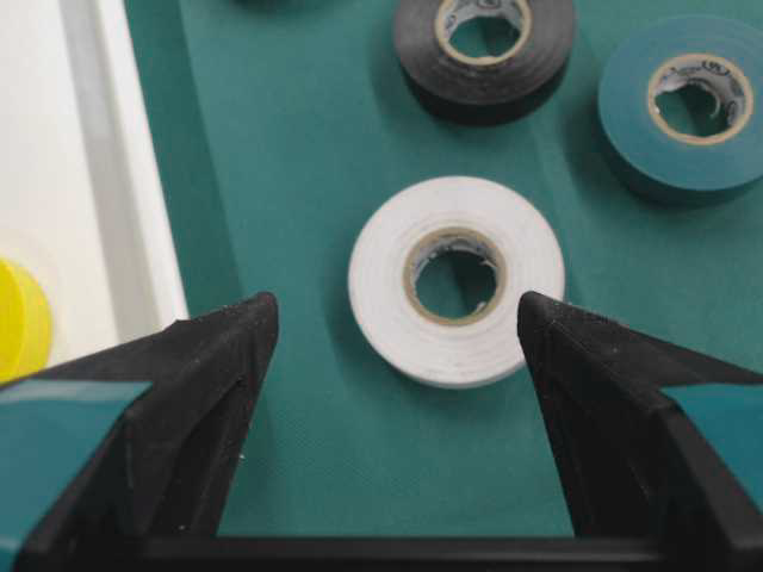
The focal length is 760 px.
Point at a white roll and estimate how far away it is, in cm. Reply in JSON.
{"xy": [478, 217], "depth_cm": 27.4}
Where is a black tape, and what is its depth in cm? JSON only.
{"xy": [461, 89], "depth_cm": 28.8}
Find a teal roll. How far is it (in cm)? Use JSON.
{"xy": [711, 54], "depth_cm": 27.8}
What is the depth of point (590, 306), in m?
0.28
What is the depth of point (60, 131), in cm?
32.8
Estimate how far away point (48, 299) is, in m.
0.31
